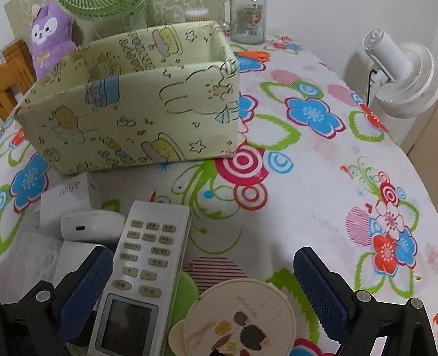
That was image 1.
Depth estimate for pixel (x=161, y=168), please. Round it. The depth of pixel (x=161, y=168) is 21 centimetres.
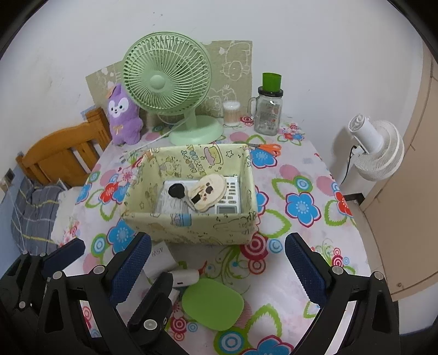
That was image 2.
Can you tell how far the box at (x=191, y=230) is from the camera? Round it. Relative to the camera, the box at (x=191, y=230) sits at a depth of 23 centimetres.
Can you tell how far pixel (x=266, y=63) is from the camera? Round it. Along the camera's viewing axis, pixel (x=266, y=63) is 43 centimetres out.
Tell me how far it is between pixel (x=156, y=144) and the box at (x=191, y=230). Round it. Between pixel (x=156, y=144) and the box at (x=191, y=230), the distance is 38 centimetres.
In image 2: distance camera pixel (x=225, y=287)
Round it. The camera sees pixel (x=225, y=287) at a depth of 23 centimetres.
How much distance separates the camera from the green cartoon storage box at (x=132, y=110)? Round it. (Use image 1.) The range from the camera to the green cartoon storage box at (x=132, y=110) is 15 centimetres.
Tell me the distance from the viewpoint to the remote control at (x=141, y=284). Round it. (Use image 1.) The distance from the camera to the remote control at (x=141, y=284) is 12 centimetres.
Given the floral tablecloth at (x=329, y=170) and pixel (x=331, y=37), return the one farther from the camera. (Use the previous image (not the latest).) Between the floral tablecloth at (x=329, y=170) and pixel (x=331, y=37), the one lying at greater depth is pixel (x=331, y=37).
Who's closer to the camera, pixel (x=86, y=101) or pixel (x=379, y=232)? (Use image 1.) Comparing pixel (x=86, y=101) and pixel (x=379, y=232), the smaller distance from the camera belongs to pixel (x=86, y=101).
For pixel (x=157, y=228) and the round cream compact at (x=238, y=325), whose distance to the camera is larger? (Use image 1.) Comparing how far pixel (x=157, y=228) and the round cream compact at (x=238, y=325) are from the camera, the farther is pixel (x=157, y=228).
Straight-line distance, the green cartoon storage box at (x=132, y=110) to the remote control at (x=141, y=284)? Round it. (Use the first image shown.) The straight-line distance between the green cartoon storage box at (x=132, y=110) and the remote control at (x=141, y=284) is 12 centimetres.
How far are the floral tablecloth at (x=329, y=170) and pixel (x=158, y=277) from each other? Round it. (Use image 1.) Measured point to point, the floral tablecloth at (x=329, y=170) and pixel (x=158, y=277) are 19 centimetres apart.
